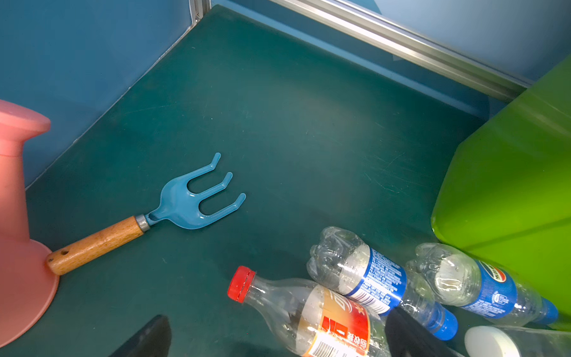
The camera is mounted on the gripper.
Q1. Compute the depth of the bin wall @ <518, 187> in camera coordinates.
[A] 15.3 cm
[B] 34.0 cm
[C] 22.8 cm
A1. C

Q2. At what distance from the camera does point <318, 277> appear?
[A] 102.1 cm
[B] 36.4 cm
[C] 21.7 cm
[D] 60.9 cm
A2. C

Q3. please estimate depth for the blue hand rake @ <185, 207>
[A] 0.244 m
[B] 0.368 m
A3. A

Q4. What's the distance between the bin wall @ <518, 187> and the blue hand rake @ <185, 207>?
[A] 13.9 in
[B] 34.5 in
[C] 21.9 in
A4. A

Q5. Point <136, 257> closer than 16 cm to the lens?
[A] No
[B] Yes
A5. A

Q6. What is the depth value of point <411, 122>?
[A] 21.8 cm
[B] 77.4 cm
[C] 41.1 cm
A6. C

